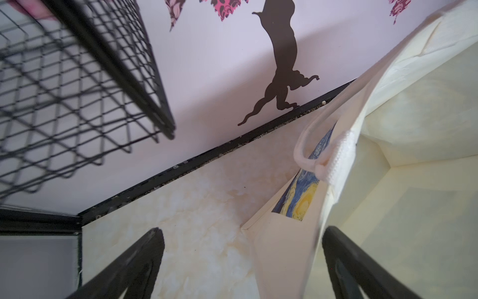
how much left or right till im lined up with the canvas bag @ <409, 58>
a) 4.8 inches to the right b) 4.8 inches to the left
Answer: a) 4.8 inches to the right
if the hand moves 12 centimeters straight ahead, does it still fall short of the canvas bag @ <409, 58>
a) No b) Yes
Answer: a) No
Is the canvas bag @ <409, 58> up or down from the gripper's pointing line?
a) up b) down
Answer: a) up
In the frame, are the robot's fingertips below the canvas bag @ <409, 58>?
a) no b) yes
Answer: b) yes
